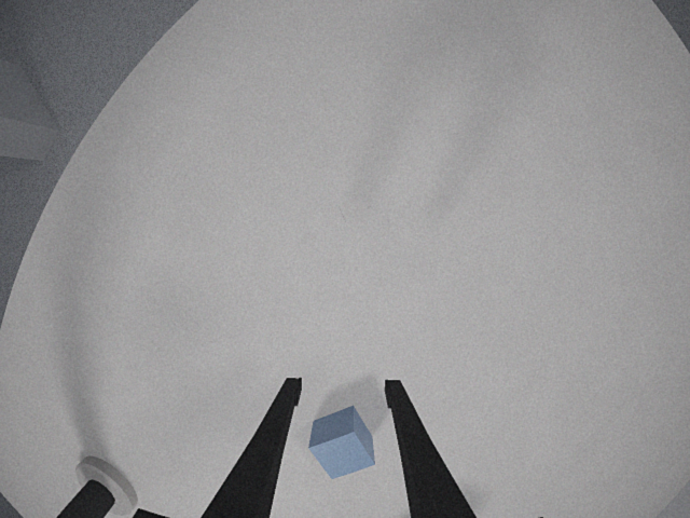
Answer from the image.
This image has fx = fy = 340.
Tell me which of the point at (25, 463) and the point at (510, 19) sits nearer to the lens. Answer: The point at (510, 19).
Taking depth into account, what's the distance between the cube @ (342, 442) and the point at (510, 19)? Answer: 376 mm.
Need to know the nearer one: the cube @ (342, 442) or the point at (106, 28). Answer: The cube @ (342, 442).
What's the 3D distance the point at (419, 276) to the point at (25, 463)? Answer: 668 mm.
